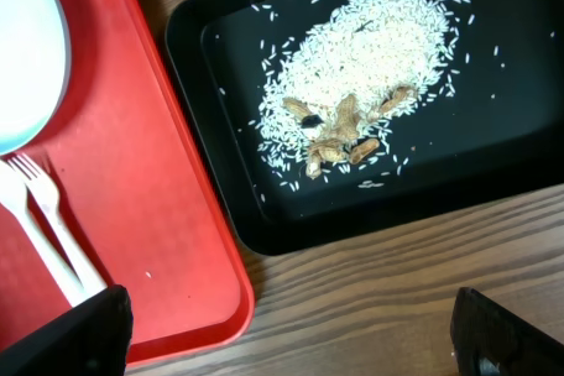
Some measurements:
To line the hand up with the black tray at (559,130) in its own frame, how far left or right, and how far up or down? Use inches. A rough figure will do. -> 7 inches right, 1 inch down.
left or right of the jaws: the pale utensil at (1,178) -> Left.
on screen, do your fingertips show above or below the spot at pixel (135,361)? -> The fingertips appear above the spot at pixel (135,361) in the 2D image.
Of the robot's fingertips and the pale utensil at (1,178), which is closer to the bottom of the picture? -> The robot's fingertips are nearer the bottom of the picture than the pale utensil at (1,178).
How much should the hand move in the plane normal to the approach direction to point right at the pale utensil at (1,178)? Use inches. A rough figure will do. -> 10 inches left, 3 inches down.
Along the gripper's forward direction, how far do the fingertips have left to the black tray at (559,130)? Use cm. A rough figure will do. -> 19 centimeters.
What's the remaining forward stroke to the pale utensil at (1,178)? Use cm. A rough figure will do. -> 23 centimeters.
